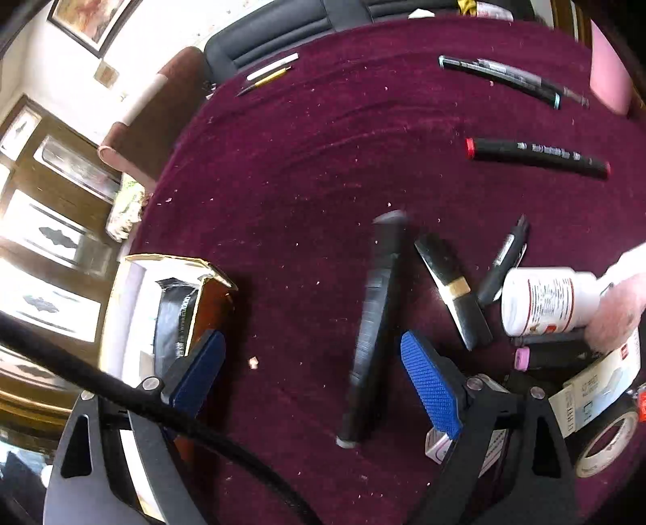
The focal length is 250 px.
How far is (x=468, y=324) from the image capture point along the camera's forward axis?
11.0 centimetres

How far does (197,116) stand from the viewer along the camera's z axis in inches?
17.81

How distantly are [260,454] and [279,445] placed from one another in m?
0.022

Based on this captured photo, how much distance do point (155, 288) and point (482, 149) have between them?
0.380m

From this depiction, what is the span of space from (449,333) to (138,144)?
139.7 centimetres

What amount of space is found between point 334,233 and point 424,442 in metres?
0.156

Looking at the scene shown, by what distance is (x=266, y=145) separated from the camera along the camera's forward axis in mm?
268

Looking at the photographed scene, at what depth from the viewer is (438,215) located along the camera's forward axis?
0.149m

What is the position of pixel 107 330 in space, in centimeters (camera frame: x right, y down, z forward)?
(-29.3, 9.3, 26.1)

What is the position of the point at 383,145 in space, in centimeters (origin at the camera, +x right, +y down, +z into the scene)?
(6.2, -10.2, 18.9)

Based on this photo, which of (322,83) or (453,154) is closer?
(453,154)

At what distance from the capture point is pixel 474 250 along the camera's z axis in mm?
130

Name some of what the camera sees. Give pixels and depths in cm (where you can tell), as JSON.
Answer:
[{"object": "blurred black marker", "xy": [374, 323], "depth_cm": 13.3}, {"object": "labelled bottle", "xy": [541, 301]}, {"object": "black cable", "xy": [121, 400]}]

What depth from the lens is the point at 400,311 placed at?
14.2cm

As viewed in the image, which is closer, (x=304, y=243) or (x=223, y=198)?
(x=304, y=243)

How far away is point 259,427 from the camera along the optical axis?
0.516 ft

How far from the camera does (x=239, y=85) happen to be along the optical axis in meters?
0.409

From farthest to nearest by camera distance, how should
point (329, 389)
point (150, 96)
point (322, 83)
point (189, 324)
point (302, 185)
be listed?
1. point (150, 96)
2. point (322, 83)
3. point (302, 185)
4. point (189, 324)
5. point (329, 389)
